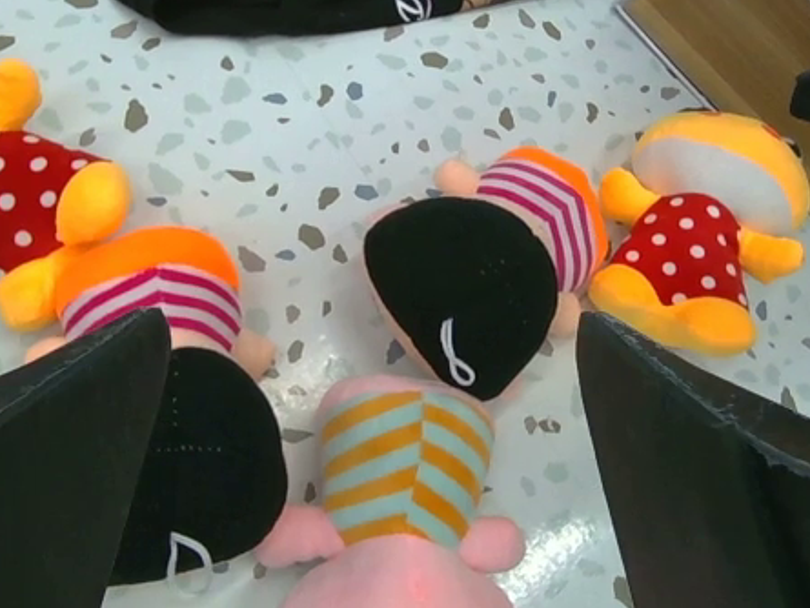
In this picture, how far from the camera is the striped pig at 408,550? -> 12.0 inches
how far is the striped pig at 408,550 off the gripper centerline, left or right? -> Right 0.3 inches
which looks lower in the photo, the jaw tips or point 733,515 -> Point 733,515
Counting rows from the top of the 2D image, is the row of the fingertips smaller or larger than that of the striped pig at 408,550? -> Smaller
